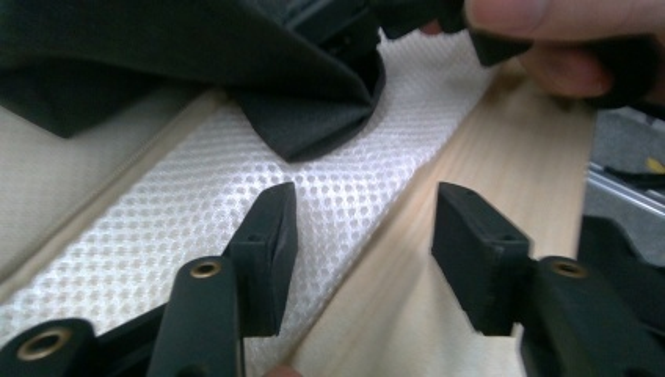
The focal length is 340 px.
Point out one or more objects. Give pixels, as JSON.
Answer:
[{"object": "mesh hem", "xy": [237, 179]}]

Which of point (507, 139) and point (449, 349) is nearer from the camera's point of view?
point (449, 349)

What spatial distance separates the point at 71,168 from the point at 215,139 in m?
0.06

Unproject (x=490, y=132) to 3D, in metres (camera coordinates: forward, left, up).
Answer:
(0.159, -0.074, 0.026)

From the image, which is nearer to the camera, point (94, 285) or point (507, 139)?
point (94, 285)

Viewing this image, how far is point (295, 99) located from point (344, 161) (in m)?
0.04

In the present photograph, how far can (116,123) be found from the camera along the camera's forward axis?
0.15 meters

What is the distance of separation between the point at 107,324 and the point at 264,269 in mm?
53

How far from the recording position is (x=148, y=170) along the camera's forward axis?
136 millimetres

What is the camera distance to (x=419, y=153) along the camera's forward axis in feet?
0.47

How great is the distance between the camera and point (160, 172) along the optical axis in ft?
0.44

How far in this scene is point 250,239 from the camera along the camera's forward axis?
72 mm

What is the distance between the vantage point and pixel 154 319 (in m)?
0.07

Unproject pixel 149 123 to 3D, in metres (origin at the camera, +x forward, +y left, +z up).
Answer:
(0.150, 0.081, 0.029)

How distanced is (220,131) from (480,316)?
120mm

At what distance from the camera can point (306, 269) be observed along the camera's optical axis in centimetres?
10.9

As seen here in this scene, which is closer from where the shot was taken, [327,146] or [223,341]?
[223,341]

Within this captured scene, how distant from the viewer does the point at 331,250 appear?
0.387ft
